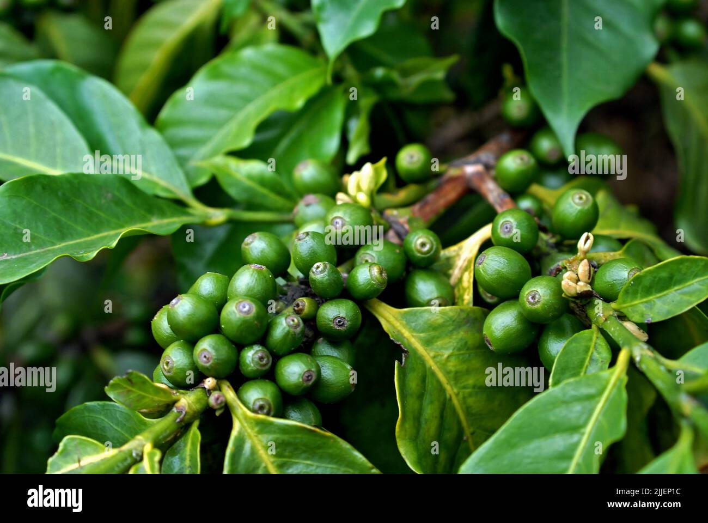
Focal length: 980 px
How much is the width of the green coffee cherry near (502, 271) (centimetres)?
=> Around 1.3 cm across.
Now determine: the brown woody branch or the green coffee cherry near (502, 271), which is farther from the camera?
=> Looks like the brown woody branch.
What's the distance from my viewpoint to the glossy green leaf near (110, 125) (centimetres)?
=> The glossy green leaf near (110, 125) sits about 28.3 cm away.
